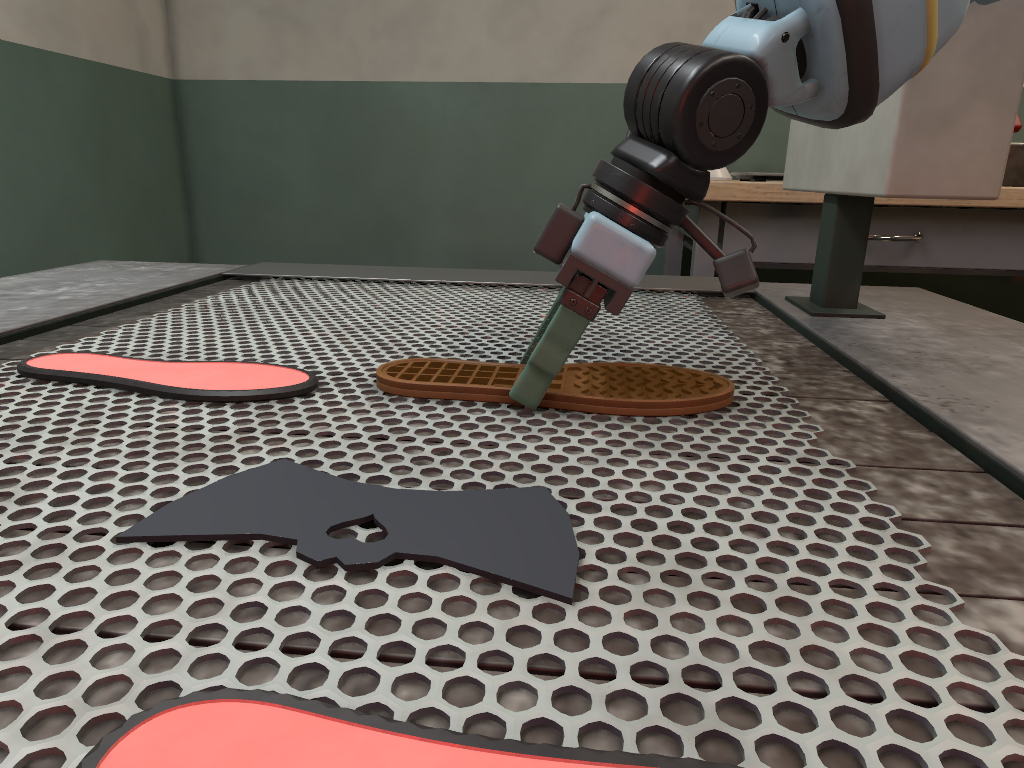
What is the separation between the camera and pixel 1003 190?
1326 millimetres

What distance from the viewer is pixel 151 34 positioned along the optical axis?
1.942 m

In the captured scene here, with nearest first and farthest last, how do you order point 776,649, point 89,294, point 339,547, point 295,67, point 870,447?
1. point 776,649
2. point 339,547
3. point 870,447
4. point 89,294
5. point 295,67

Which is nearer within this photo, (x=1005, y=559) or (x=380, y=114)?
(x=1005, y=559)

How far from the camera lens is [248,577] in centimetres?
27.8

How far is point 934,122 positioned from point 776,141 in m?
1.445

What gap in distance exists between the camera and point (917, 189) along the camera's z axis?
62.9 cm

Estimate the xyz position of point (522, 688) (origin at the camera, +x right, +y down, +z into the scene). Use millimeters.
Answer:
(3, 98, 225)

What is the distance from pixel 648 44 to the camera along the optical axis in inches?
74.93

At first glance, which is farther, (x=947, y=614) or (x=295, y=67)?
(x=295, y=67)

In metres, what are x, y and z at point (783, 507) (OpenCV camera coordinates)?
(0.136, 0.062, 0.353)

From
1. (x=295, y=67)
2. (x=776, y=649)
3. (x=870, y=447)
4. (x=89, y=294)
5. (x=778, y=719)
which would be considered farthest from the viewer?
(x=295, y=67)

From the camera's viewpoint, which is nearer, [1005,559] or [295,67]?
[1005,559]

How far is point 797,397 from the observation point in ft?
1.754

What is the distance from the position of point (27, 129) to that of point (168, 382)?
55.76 inches

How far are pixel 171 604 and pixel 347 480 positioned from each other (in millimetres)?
110

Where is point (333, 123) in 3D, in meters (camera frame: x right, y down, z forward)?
(-0.519, -0.758, 2.043)

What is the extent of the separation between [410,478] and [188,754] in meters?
0.196

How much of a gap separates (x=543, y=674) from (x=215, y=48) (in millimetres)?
2246

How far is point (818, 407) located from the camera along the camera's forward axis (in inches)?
20.04

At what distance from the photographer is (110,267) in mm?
1051

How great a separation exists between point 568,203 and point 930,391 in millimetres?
1623

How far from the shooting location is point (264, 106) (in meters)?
2.049
